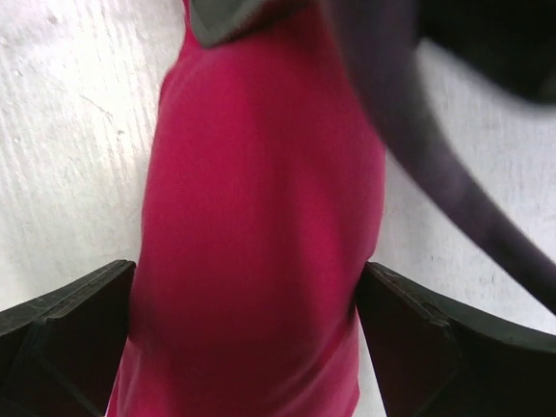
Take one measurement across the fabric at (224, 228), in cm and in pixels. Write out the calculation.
Actual size ≈ 7.2 cm
Edge pixels: (143, 218), (374, 248)
Apparent size = √((374 − 143)² + (248 − 218)²) = 233 px
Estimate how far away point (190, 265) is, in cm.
10.4
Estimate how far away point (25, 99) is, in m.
0.150
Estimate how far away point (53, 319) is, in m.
0.088
